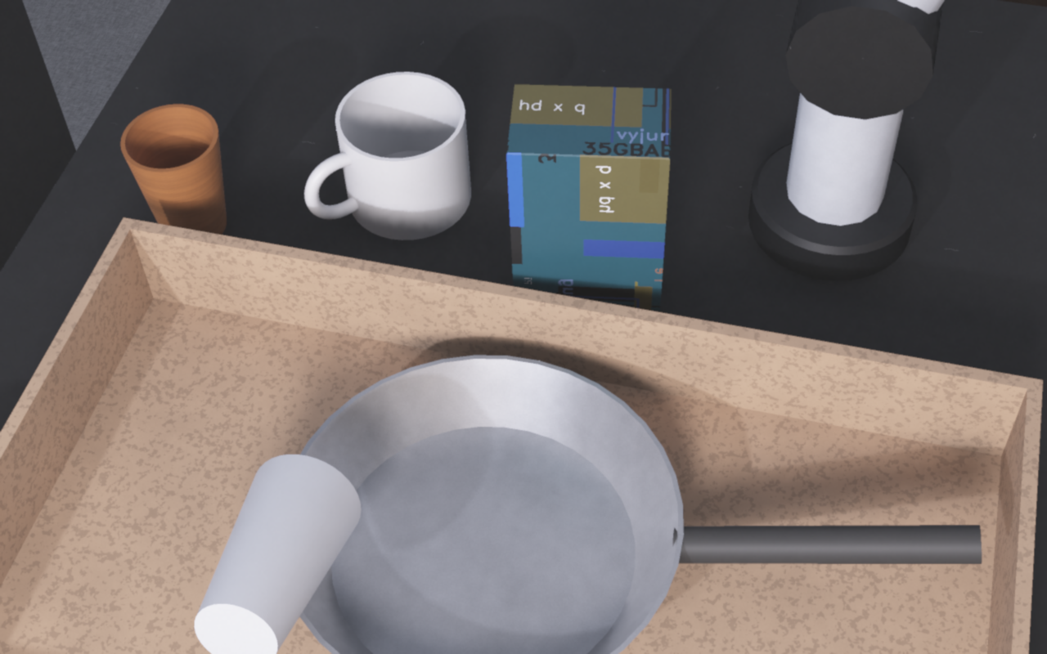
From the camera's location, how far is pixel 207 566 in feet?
3.043

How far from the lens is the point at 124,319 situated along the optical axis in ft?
3.366

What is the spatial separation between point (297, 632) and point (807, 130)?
46.1 centimetres

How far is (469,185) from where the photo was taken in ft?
3.653

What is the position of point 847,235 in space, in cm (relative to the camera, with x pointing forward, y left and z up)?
(104.2, -22.3, 6.3)

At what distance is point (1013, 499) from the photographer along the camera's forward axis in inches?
34.84

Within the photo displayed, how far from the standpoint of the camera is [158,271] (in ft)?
3.410

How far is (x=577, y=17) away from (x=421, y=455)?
45.2cm

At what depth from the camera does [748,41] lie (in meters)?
1.225

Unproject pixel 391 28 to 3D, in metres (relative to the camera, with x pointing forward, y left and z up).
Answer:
(1.247, 0.109, 0.246)

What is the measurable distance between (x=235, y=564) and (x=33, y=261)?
40.3 centimetres

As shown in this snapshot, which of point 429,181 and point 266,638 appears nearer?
point 266,638

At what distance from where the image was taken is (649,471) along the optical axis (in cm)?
92.5

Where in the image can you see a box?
[590,191]

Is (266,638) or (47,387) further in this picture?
(47,387)

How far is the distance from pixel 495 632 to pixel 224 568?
17.7cm

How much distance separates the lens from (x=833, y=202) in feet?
3.386
